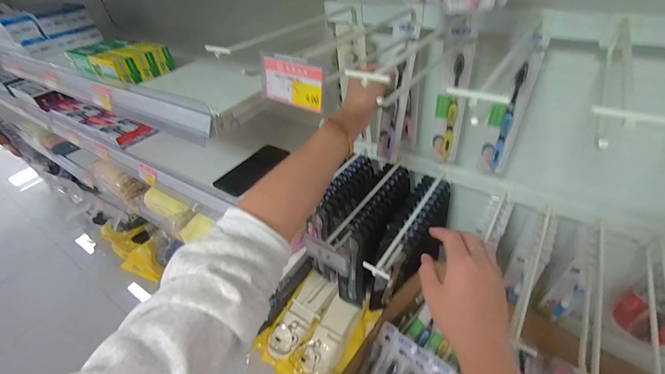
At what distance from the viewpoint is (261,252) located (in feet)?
0.969

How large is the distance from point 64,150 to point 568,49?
5.237 ft

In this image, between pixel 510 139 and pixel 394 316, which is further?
pixel 394 316

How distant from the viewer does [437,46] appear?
0.452 m

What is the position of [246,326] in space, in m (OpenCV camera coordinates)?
(-0.069, 0.113, 0.250)

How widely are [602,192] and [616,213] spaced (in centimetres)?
3.8

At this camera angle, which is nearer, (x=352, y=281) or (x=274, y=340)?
(x=352, y=281)

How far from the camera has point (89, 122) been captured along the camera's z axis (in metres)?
0.808

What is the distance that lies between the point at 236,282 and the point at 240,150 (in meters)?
0.816

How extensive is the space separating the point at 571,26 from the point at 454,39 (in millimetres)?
132

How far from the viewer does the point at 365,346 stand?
52.5 cm

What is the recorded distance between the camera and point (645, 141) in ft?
1.405

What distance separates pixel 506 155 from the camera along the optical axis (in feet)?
1.669

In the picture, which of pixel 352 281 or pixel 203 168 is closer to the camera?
pixel 352 281

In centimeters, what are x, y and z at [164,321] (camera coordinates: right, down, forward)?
(-12.0, 9.6, 22.1)

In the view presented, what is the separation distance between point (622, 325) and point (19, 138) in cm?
247.7

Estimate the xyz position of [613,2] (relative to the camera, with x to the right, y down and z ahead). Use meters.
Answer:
(0.310, -0.204, 0.341)

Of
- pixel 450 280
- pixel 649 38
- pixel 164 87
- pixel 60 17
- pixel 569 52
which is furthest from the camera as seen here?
pixel 60 17

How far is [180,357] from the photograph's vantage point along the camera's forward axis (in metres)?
0.206

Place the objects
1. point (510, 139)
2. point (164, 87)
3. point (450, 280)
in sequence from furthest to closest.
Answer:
point (164, 87)
point (510, 139)
point (450, 280)

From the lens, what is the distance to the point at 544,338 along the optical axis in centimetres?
54.2

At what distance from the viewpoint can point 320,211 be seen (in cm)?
59.3

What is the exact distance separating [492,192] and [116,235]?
4.747ft
